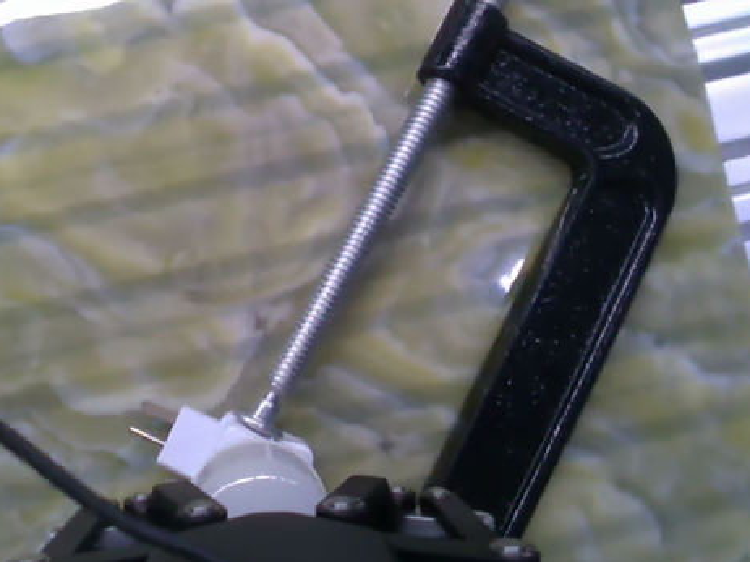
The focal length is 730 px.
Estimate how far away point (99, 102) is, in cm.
34.8
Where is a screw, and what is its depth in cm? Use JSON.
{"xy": [438, 96], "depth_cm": 32.8}
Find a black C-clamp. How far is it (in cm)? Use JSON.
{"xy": [561, 106], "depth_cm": 33.7}
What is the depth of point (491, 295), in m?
0.346
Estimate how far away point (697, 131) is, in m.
0.353
